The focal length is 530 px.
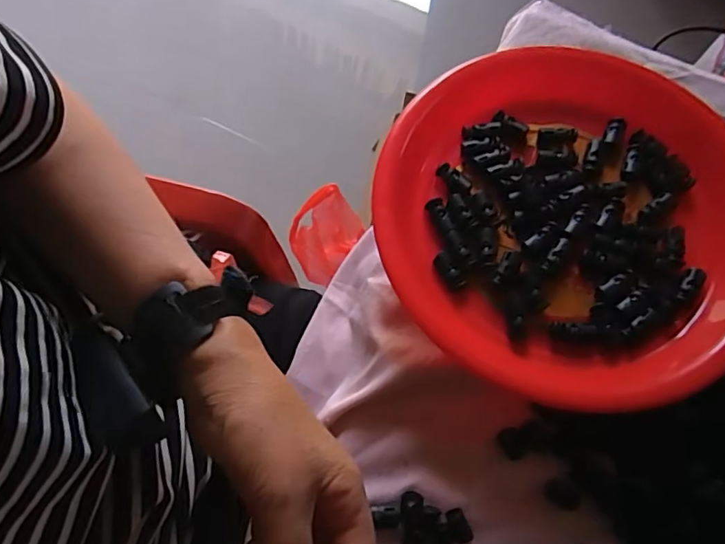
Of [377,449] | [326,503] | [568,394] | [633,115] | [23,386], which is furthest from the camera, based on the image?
[633,115]

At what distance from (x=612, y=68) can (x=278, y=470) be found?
1.189ft

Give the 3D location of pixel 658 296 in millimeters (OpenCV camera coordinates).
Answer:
(191, 17, 347)

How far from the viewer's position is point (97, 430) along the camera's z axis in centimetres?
27.0

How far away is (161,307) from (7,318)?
2.61 inches

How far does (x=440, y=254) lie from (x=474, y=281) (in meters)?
0.028

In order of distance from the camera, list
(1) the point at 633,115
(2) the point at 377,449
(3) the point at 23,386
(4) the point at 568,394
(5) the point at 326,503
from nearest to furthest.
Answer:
(3) the point at 23,386 → (5) the point at 326,503 → (4) the point at 568,394 → (2) the point at 377,449 → (1) the point at 633,115

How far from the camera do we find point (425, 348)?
352mm

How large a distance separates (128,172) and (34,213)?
5.2 cm

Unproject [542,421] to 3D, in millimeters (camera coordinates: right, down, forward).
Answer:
(117, 98, 342)

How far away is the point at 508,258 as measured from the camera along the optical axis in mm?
349

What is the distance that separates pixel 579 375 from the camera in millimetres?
323

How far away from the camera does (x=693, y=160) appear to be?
0.383 meters

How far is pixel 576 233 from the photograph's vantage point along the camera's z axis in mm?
359

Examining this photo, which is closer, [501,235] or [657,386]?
[657,386]

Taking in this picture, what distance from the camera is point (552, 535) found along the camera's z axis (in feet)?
1.073

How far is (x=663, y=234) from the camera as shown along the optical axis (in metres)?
0.362

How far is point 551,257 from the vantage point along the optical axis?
0.353 m

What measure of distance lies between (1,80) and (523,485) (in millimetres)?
353

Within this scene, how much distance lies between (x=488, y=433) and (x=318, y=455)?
0.139 meters

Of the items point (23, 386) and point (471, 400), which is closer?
point (23, 386)

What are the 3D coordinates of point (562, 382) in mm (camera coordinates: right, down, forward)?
(120, 67, 317)
